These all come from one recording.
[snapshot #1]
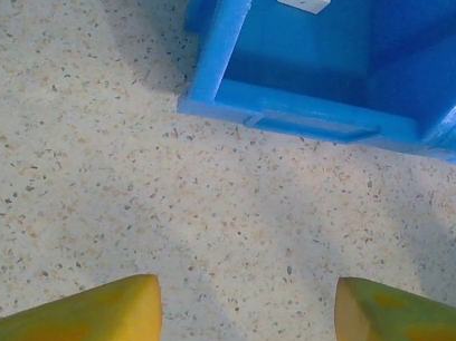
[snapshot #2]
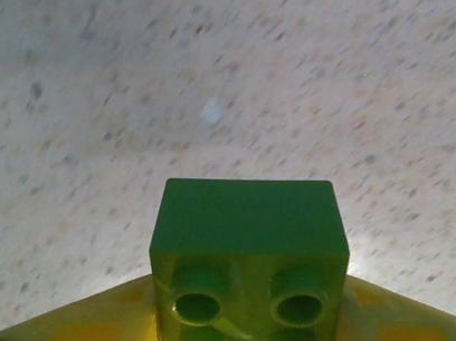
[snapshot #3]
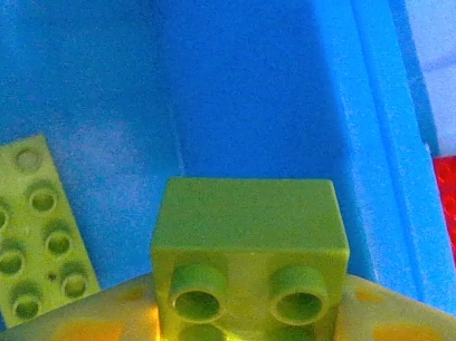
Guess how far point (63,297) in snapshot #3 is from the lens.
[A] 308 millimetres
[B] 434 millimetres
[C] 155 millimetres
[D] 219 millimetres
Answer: [C]
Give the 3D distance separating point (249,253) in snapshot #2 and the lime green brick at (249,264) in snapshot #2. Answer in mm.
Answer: 2 millimetres
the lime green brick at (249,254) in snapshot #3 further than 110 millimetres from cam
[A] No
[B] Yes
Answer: [A]
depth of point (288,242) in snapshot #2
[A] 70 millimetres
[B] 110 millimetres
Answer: [A]
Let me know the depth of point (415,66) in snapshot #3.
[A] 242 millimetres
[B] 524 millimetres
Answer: [A]
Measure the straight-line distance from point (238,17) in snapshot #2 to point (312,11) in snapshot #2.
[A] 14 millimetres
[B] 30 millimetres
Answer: [B]
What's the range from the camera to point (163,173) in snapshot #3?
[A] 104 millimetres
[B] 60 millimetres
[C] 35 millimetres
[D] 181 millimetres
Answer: [D]
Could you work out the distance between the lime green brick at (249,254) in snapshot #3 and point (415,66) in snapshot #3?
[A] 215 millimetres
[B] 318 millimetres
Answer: [A]
